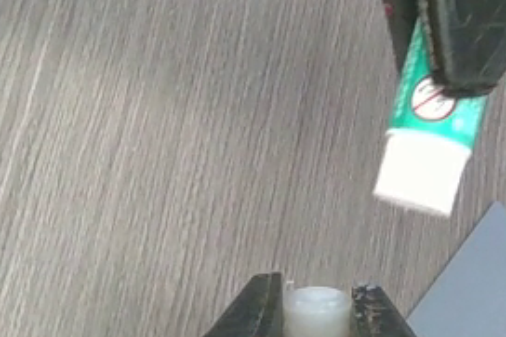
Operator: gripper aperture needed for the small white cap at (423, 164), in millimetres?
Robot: 17 millimetres
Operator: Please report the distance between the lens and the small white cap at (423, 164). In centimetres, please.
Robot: 15.4 centimetres
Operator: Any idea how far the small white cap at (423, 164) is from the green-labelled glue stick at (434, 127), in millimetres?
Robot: 8 millimetres
